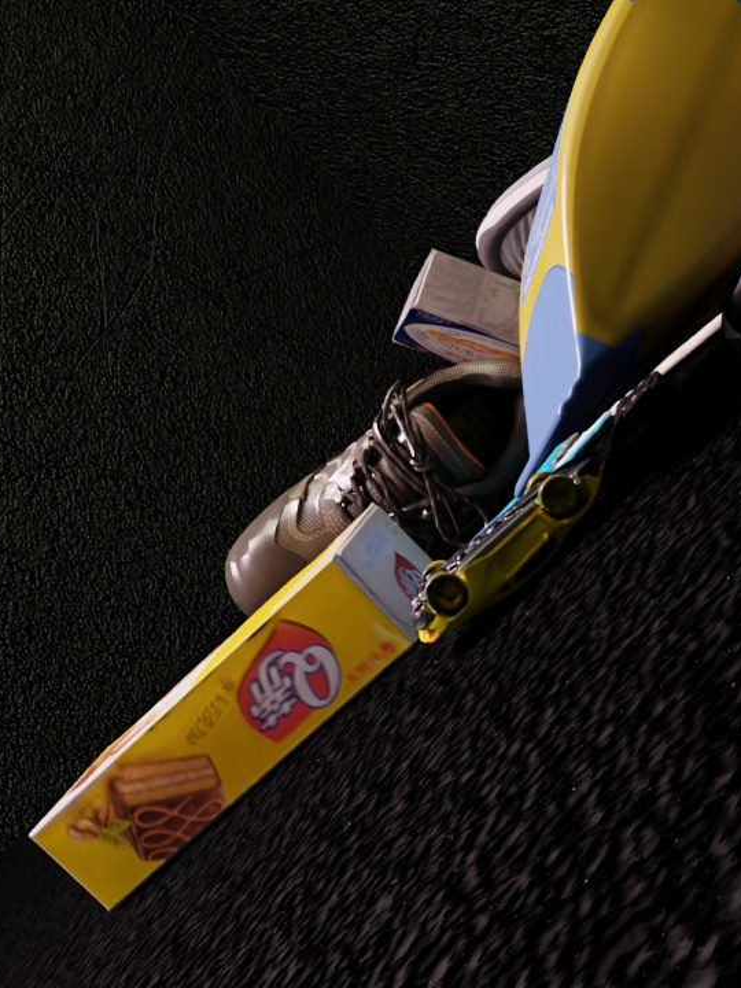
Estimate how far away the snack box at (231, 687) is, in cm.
67.8
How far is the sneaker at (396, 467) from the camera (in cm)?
74.0
